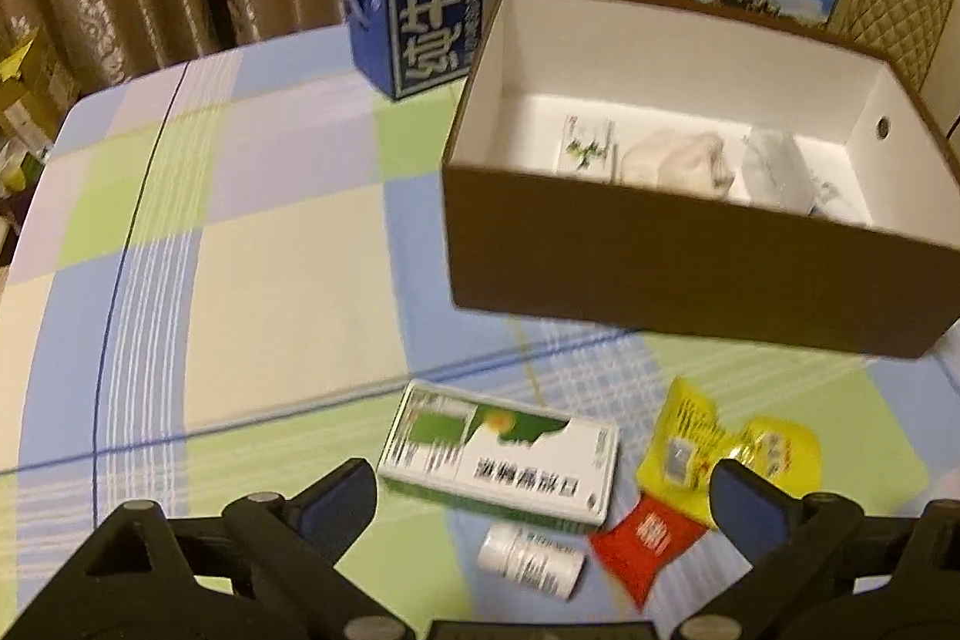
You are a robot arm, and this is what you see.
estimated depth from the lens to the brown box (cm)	31.5
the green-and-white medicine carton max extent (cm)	11.7
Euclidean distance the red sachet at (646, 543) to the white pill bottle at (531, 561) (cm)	5.6
